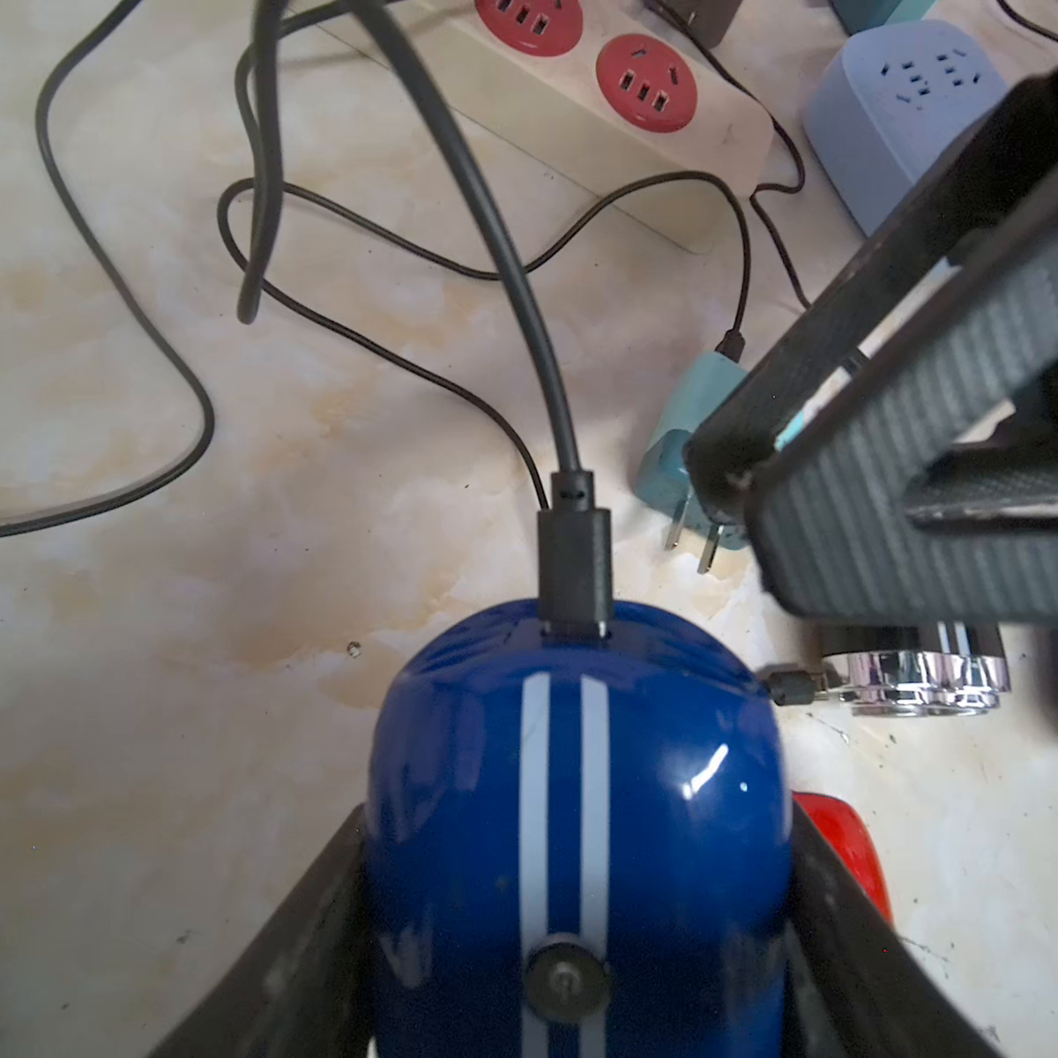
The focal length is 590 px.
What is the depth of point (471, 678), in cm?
6.9
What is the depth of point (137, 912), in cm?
12.9
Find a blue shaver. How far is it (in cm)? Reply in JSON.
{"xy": [577, 778], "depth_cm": 6.5}
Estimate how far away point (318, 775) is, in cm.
14.6
